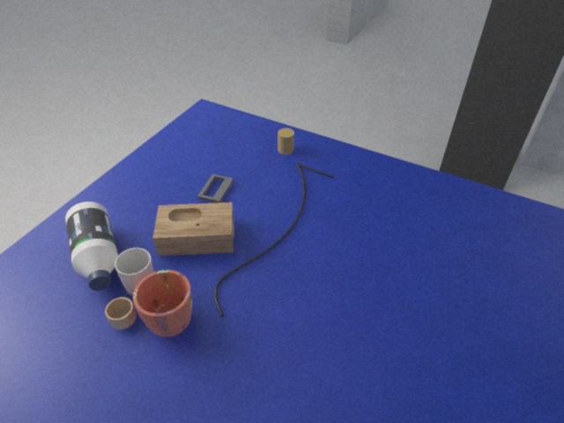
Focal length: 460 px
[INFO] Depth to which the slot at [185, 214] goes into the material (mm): 10 mm
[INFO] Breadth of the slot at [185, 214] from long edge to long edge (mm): 29 mm
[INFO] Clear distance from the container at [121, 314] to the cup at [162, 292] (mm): 13 mm
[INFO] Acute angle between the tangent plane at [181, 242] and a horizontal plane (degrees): 90 deg
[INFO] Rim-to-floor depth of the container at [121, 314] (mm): 22 mm
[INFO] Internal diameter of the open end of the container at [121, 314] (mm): 33 mm
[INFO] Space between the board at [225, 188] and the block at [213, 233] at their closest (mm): 41 mm
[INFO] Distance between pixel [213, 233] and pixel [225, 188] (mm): 148 mm
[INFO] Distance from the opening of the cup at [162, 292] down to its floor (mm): 60 mm
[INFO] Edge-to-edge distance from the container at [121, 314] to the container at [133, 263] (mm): 18 mm
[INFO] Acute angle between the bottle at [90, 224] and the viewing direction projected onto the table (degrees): 24 deg
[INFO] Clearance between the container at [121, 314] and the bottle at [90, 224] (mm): 29 mm
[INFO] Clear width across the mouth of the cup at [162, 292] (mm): 66 mm
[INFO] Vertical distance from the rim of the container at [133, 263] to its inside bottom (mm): 49 mm
